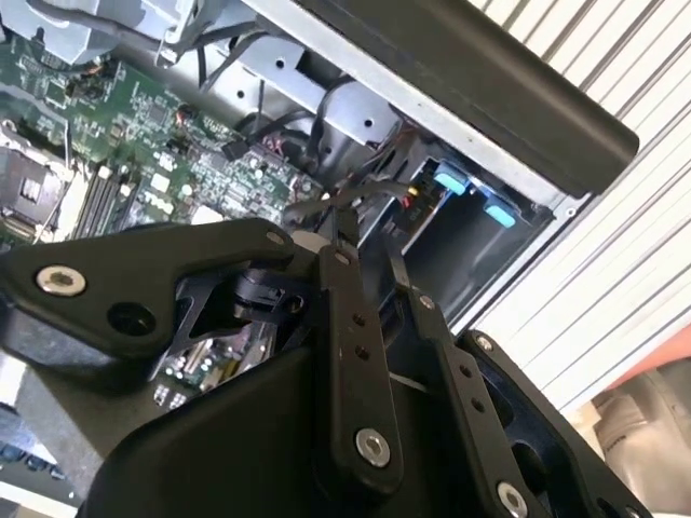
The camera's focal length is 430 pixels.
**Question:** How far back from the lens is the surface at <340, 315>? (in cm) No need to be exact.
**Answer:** 9 centimeters.

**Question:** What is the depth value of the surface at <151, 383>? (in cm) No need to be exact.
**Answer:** 7 centimeters.

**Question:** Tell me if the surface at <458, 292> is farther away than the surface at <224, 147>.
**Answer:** Nope.

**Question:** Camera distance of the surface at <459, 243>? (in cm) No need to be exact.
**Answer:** 29 centimeters.

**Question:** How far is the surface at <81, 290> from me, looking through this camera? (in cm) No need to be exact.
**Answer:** 7 centimeters.

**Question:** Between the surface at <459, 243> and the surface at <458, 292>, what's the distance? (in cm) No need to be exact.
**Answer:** 5 centimeters.

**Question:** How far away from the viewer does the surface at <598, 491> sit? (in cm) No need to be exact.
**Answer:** 8 centimeters.

